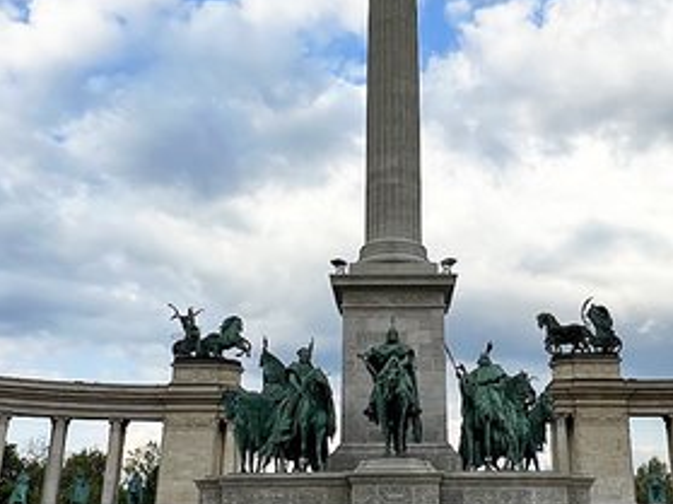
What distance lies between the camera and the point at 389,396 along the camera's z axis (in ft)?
84.4

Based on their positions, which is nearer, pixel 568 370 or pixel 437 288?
pixel 437 288

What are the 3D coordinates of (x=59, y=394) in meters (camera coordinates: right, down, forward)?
(-17.58, 9.28, 55.64)

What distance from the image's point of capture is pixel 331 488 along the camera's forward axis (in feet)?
87.3

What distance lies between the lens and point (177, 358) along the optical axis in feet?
195

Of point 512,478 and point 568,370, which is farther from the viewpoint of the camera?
point 568,370

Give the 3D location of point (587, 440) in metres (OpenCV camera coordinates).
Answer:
(16.97, 12.76, 55.51)

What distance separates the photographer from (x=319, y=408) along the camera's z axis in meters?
29.6

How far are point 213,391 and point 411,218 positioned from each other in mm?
30022

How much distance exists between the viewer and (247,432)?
30792 mm

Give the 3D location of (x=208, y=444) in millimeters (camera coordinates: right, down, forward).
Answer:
(-8327, 13000, 56950)

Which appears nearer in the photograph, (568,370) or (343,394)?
(343,394)

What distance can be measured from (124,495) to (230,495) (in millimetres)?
38820

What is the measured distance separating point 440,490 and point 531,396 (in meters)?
6.93

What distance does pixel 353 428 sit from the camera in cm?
2886

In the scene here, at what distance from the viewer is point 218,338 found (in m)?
58.5

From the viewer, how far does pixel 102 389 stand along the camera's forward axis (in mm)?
56558

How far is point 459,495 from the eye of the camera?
26.7 m

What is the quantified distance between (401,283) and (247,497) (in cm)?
884

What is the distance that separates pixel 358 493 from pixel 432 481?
2.30m

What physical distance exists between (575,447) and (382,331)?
104 ft
